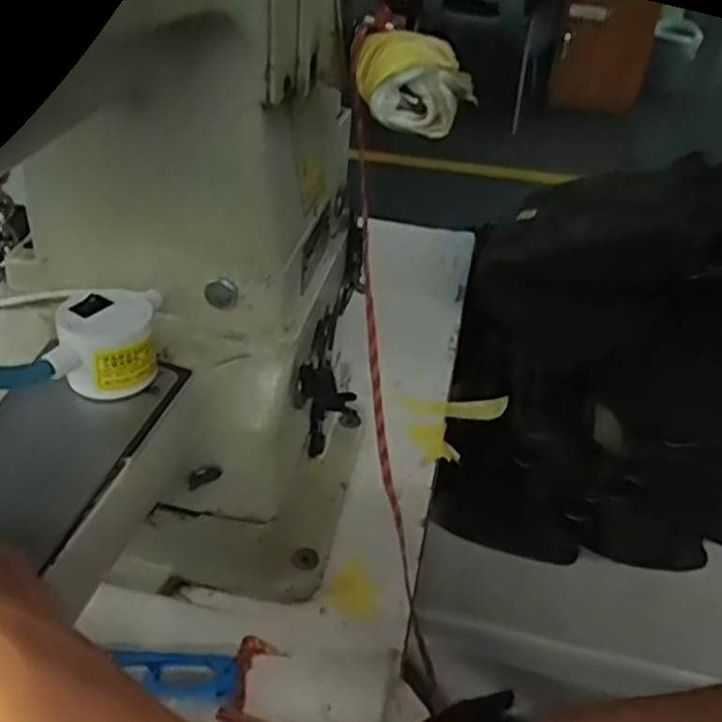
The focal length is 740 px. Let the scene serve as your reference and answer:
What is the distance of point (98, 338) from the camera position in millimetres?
281

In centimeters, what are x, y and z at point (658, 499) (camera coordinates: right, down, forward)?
(24.9, 11.6, 62.2)

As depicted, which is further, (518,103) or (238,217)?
(518,103)

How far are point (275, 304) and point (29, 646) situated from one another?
0.19m

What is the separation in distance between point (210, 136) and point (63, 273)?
0.334ft

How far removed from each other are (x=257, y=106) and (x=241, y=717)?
25.8cm

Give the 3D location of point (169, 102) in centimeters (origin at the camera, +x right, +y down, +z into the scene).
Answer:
(-7.4, -9.9, 28.6)

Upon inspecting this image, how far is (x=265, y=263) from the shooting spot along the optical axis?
314 mm

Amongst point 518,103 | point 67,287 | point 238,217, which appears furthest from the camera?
point 518,103

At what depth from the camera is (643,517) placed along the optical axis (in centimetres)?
63.5

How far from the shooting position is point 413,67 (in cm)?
26.1

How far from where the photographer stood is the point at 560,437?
23.78 inches

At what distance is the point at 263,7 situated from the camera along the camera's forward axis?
255 mm

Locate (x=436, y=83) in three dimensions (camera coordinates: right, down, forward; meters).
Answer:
(0.026, -0.096, 0.258)

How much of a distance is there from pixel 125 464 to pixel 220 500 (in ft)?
0.32

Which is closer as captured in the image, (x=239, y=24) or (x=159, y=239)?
(x=239, y=24)

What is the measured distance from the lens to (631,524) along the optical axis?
0.65 meters

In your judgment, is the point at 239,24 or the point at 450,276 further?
the point at 450,276

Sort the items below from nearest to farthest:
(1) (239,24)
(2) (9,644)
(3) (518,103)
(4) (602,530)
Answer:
1. (2) (9,644)
2. (1) (239,24)
3. (4) (602,530)
4. (3) (518,103)

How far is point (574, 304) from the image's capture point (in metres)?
0.59

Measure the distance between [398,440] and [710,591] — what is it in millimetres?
364

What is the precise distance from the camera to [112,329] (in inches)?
11.19

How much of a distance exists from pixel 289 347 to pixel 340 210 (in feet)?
0.36
